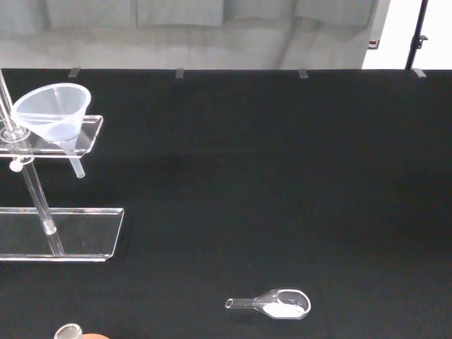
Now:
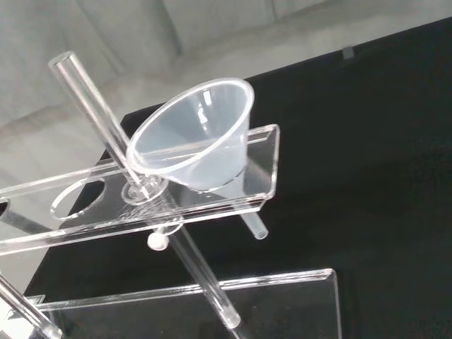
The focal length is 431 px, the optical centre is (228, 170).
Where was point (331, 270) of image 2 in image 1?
[121, 209]
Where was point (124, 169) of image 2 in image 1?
[5, 119]
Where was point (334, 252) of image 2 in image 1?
[128, 200]
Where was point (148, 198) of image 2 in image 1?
[15, 140]
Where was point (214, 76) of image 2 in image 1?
[75, 54]
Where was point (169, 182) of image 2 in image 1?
[31, 133]
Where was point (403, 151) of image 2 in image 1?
[188, 150]
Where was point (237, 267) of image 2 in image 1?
[61, 201]
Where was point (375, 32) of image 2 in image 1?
[212, 60]
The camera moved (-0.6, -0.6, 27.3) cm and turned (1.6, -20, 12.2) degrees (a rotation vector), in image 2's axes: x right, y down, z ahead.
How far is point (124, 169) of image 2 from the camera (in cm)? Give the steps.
Match in image 1: (5, 119)
Lens distortion: small
With the camera's turn undone = (5, 119) rotated by (-1.6, 20, -12.2) degrees = (168, 164)
Disparity in x = 168 − 124 = 44 px
Pixels from centre = 168 − 228 = -60 px
Depth = (focal length × move right − pixels from centre × move ahead) ÷ disparity = (431 × (-0.6) − (-60) × 27.3) ÷ 44 = (-258.6 − (-1638)) ÷ 44 = 1379.4 ÷ 44 = 31.4 cm
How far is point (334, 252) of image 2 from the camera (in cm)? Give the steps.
Match in image 1: (128, 200)
Lens distortion: small
With the camera's turn undone = (128, 200) rotated by (-1.6, 20, -12.2) degrees = (289, 216)
Disparity in x = 289 − 334 = -45 px
Pixels from centre = 289 − 228 = 61 px
Depth = (focal length × move right − pixels from centre × move ahead) ÷ disparity = (431 × (-0.6) − 61 × 27.3) ÷ (-45) = (-258.6 − 1665.3) ÷ (-45) = -1923.9 ÷ (-45) = 42.8 cm
